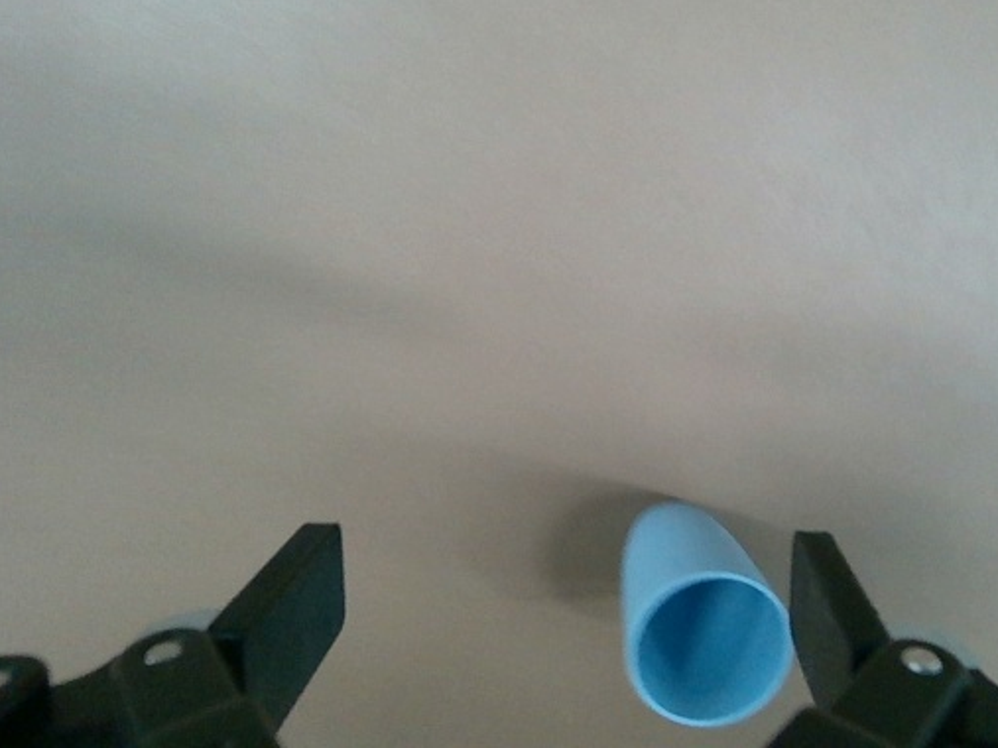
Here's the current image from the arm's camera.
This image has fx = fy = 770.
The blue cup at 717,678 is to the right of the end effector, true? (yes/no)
yes
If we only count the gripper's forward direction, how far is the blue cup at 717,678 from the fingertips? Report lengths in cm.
20 cm along the approach axis.
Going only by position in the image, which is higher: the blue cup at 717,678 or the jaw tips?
In the image, the jaw tips appear higher than the blue cup at 717,678.
